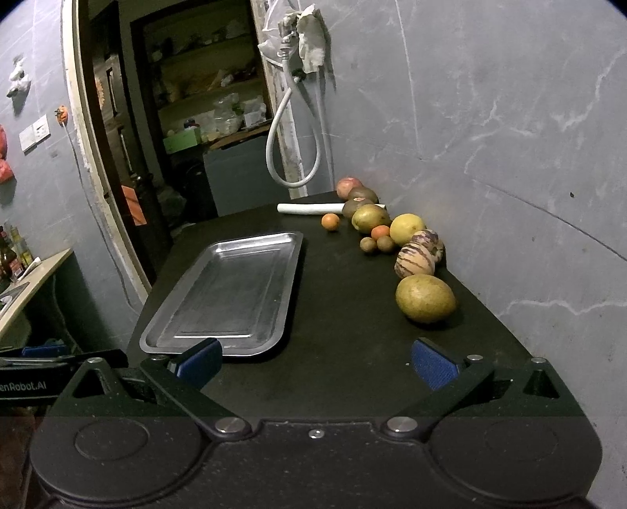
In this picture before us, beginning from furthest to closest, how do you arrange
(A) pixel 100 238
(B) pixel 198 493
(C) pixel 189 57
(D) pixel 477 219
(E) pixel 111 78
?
(C) pixel 189 57 > (E) pixel 111 78 > (A) pixel 100 238 > (D) pixel 477 219 > (B) pixel 198 493

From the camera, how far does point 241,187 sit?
1333 mm

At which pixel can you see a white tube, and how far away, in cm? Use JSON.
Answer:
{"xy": [310, 208], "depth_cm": 63.2}

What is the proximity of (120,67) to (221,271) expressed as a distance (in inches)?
64.24

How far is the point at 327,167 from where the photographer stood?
965mm

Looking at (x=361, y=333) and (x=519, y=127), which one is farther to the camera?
(x=361, y=333)

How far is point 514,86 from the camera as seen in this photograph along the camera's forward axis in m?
0.180

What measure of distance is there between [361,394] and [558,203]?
24.8cm

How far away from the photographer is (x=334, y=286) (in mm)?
407

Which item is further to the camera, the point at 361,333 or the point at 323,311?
the point at 323,311

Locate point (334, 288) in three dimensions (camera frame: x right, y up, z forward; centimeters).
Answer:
(2.4, -2.6, 40.2)

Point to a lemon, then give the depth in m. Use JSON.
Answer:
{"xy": [406, 229], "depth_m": 0.424}

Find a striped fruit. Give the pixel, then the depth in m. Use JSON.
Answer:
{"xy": [414, 260], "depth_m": 0.351}

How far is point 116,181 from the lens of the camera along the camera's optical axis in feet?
3.119

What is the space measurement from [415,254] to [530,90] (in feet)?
0.782

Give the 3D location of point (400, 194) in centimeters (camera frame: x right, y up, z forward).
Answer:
(15.0, 13.5, 49.8)

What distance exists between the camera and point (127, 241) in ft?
3.301

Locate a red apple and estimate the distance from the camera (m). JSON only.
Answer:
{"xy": [349, 185], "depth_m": 0.653}

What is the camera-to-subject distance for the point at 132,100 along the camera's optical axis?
1.499 meters

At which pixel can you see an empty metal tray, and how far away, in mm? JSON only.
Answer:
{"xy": [231, 290], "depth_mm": 443}

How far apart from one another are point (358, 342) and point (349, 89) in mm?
550

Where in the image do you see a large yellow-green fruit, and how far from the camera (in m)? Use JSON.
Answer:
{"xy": [425, 298], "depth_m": 0.288}

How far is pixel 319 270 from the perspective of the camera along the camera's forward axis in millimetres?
449
